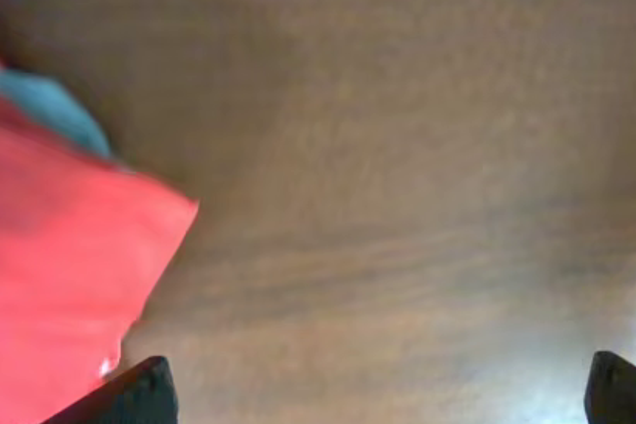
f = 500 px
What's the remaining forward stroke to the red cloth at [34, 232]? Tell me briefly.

Roughly 2.6 inches.

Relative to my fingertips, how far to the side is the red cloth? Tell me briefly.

4.3 inches to the left, roughly.

